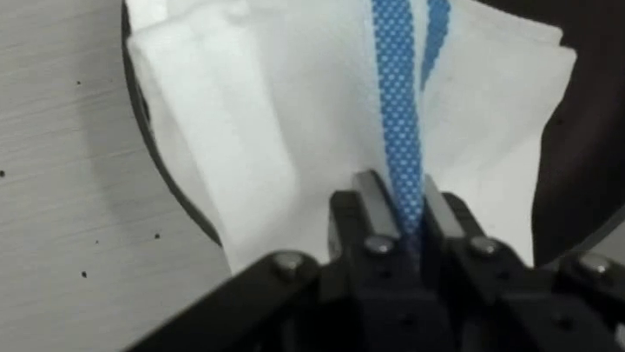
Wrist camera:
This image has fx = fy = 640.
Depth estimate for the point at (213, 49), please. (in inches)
6.3 in.
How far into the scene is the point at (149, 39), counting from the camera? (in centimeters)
16.0 cm.
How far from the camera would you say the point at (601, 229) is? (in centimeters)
36.6 cm.
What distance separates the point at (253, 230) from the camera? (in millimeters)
173 mm.
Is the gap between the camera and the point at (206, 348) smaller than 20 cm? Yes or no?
Yes.
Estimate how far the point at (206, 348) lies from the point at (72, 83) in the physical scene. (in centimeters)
32.0 cm.
